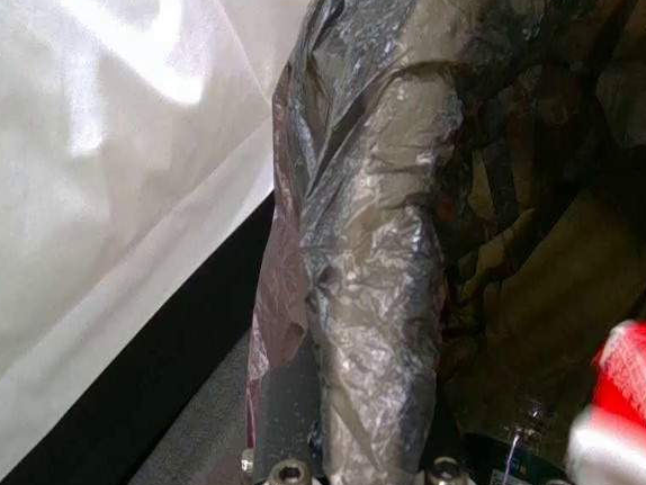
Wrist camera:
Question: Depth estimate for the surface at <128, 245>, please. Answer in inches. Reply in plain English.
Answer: Somewhere near 12.6 inches.

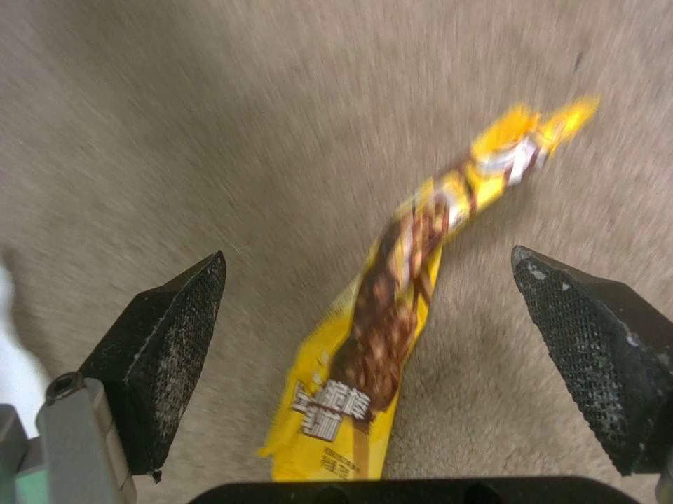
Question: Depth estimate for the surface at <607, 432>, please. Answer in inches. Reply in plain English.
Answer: Somewhere near 3.2 inches.

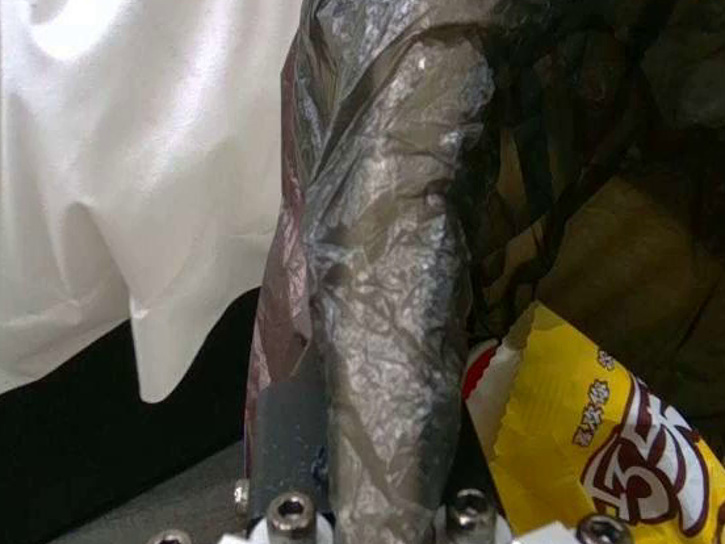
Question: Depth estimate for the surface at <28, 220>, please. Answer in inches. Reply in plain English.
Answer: Somewhere near 10.1 inches.

